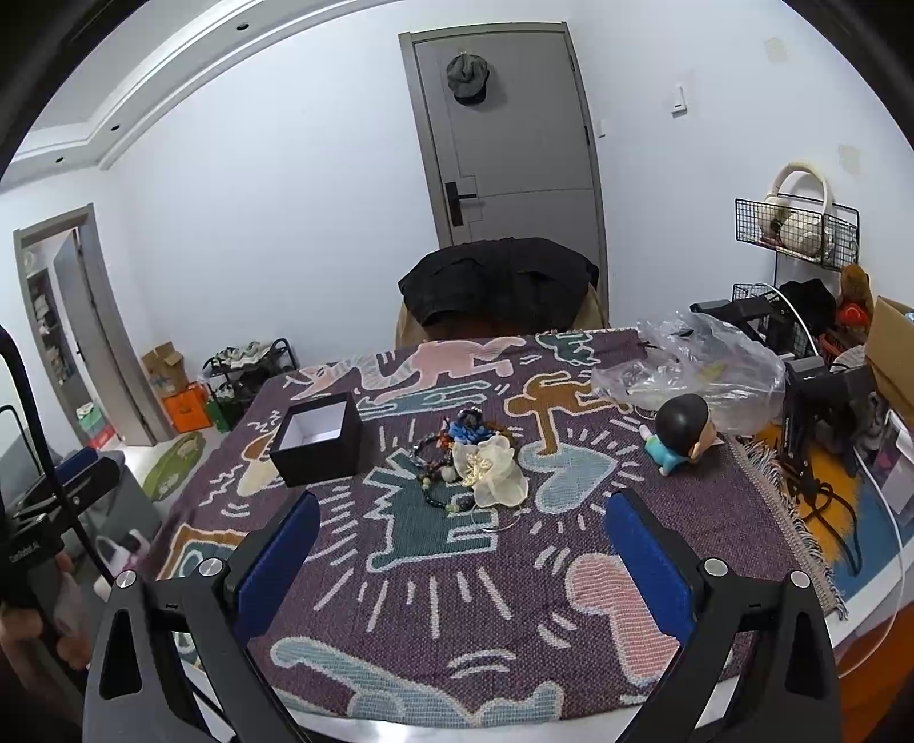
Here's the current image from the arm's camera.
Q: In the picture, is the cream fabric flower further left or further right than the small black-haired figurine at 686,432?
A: left
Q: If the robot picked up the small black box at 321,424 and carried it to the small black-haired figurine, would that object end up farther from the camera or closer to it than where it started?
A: closer
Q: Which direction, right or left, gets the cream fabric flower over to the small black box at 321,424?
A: left
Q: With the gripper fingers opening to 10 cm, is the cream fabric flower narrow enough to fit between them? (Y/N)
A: Y
